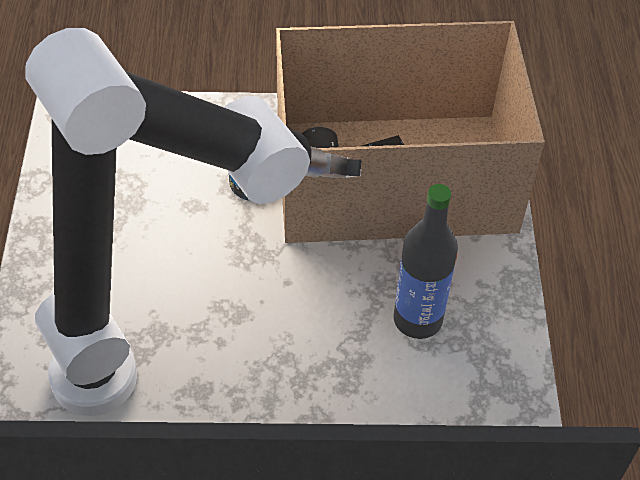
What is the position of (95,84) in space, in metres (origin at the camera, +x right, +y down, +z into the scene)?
(-0.231, -0.160, 1.137)

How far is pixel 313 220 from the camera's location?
1727 millimetres

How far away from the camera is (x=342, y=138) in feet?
6.24

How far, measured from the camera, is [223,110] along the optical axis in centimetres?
132.5

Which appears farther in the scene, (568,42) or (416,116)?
(568,42)

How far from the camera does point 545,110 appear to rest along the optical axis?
2.95 metres

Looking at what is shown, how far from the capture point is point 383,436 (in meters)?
1.25

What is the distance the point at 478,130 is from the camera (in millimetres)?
1921

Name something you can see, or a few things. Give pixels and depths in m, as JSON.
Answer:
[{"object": "bottle", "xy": [426, 269], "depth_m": 1.524}]

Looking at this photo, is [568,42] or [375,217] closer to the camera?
[375,217]

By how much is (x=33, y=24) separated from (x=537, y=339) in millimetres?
1973

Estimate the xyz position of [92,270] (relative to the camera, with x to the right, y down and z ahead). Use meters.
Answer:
(-0.281, 0.038, 1.366)

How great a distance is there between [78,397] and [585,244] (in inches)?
59.40

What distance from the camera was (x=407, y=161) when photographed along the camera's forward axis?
162.9 centimetres

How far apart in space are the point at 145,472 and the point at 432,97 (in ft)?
2.87

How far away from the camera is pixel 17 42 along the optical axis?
10.029 ft

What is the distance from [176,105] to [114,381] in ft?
1.62

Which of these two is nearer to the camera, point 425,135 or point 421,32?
point 421,32
